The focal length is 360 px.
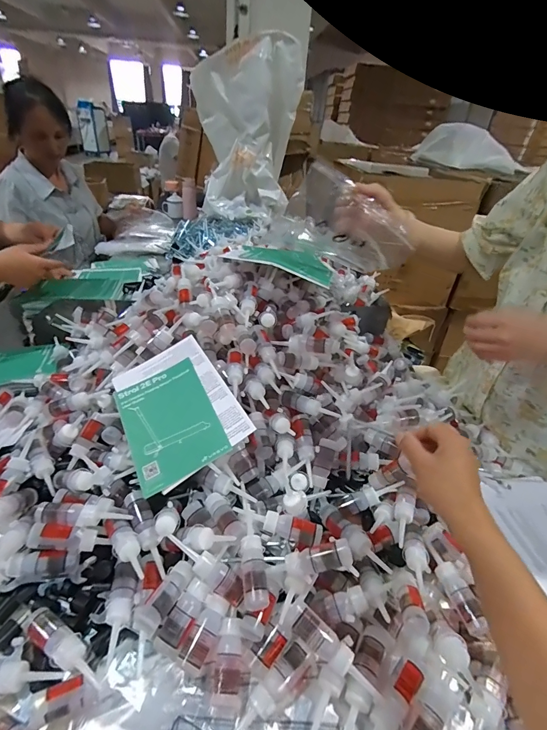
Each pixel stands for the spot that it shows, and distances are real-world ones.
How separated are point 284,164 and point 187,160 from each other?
121.8 cm

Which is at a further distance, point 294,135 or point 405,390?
point 294,135

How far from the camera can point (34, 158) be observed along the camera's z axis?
121.4 centimetres

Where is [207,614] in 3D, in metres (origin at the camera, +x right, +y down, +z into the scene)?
(-0.071, 0.268, 0.391)

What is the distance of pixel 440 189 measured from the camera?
4.816ft

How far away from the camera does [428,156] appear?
2329 millimetres

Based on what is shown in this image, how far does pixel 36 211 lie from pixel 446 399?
4.629 ft

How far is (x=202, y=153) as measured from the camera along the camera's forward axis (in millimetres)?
2453

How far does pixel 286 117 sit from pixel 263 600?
63.29 inches

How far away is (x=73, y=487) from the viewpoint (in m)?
0.466

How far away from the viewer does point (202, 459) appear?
46.7 centimetres

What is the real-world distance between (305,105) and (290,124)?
0.676ft

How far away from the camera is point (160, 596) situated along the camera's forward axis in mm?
377

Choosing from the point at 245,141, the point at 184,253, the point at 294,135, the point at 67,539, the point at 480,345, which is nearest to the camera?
the point at 67,539

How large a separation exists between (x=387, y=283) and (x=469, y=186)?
0.471 m

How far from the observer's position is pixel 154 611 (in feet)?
1.205

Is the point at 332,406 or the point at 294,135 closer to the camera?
the point at 332,406

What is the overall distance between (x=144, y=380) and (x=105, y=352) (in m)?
0.136

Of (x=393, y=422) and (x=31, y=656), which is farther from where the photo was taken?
(x=393, y=422)

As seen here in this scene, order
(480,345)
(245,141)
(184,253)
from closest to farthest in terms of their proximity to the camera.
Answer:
(480,345), (184,253), (245,141)

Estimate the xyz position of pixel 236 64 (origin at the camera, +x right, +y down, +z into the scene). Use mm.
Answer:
(-138, -1115, 1347)

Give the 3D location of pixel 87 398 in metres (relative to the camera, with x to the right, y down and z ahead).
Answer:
(-0.305, 0.055, 0.596)

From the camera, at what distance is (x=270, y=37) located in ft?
4.190
